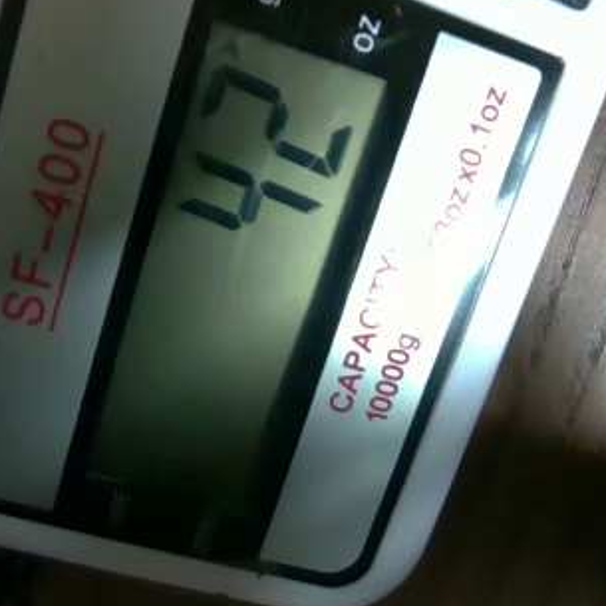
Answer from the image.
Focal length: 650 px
(1) Determine the physical width of the display @ (285, 106).
Solution: Looks like 0.019 meters.
(2) How much length does the display @ (285, 106) have?
Solution: 0.053 meters or so.
(3) I'm wondering how far the scale @ (134, 189) is from the display @ (285, 106).
Solution: It comes to 0.019 meters.
(4) For this image, determine the depth of the scale @ (134, 189).
Solution: Maybe 0.070 meters.
